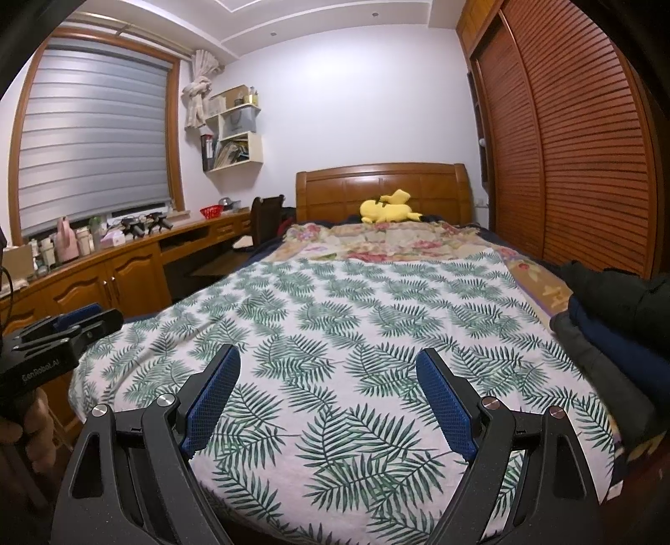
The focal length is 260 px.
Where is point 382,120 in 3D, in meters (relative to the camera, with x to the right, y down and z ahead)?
(0.468, -1.348, 1.871)

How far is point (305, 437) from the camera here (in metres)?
0.303

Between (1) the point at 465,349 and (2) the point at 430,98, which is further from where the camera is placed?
(2) the point at 430,98

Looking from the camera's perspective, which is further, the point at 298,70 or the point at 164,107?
the point at 298,70

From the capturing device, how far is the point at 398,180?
1.922m

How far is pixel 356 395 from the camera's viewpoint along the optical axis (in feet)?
1.261

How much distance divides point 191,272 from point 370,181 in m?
1.538

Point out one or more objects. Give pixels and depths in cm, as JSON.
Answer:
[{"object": "sheet", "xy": [356, 315], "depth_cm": 67.9}]

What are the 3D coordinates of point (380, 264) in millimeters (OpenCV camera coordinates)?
(229, -58, 1088)

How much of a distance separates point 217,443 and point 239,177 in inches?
97.62

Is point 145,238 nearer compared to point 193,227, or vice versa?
point 145,238

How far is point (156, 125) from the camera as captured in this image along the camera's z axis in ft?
4.891

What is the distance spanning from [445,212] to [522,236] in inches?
32.36

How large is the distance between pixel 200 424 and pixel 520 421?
112 millimetres

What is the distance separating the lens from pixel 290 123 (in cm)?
204.3

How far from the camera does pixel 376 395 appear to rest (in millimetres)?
379

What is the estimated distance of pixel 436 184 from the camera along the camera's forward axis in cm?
185.3

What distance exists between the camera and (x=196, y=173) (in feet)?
6.646
